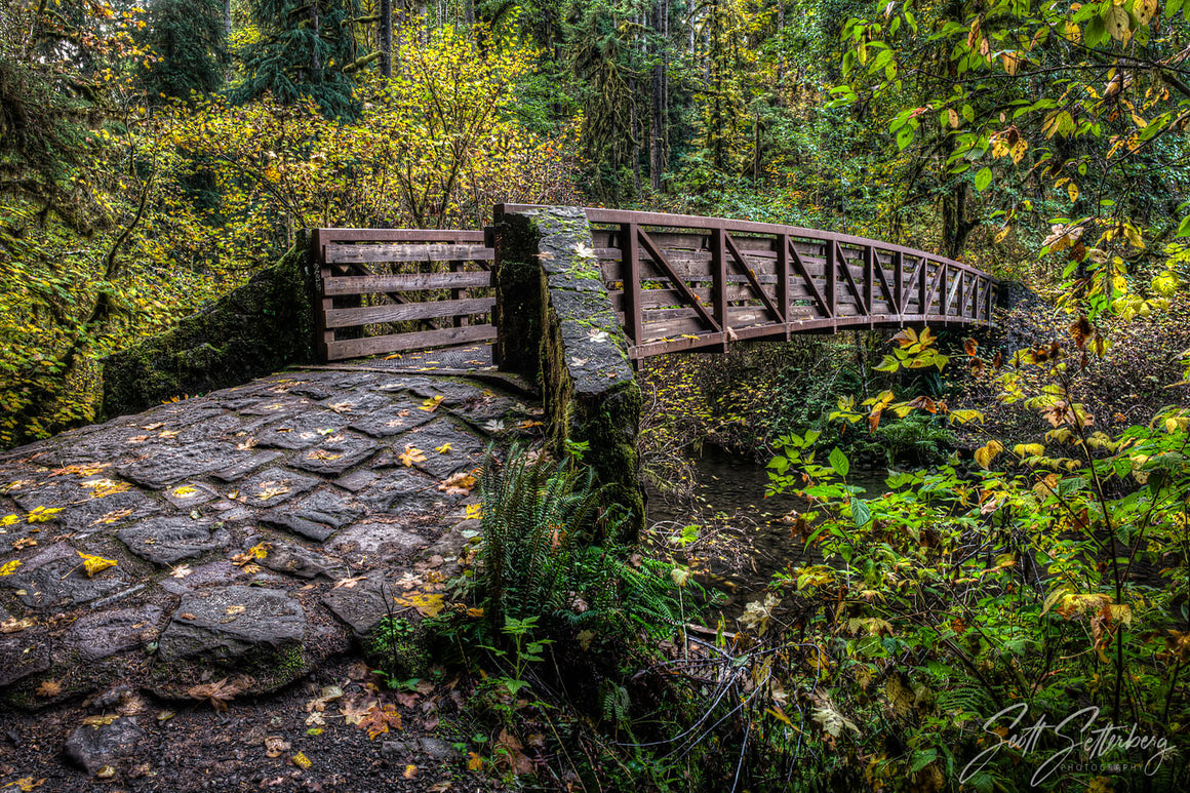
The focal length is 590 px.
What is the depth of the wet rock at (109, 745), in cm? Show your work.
Edge pixels: (73, 760), (133, 719)
Actual span ≈ 23.3 cm
Span in pixels = √((133 − 73)² + (760 − 719)²) = 73 px
Depth = focal length × actual span / span in pixels = 590 × 23.3 / 73 = 188.3 cm
